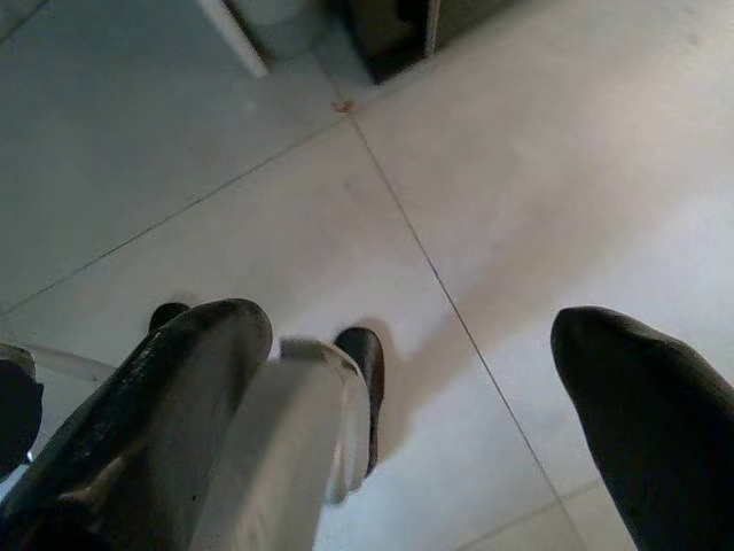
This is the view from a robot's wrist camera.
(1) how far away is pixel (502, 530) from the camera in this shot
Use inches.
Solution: Close to 24 inches.
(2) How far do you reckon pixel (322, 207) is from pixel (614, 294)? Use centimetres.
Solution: My estimate is 40 centimetres.
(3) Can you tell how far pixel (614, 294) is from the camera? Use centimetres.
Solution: 60 centimetres from the camera.
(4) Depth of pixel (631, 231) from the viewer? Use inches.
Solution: The depth is 23 inches.
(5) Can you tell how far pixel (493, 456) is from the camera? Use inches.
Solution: Depth: 24 inches.
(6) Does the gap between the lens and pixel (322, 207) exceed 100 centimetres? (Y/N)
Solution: N.
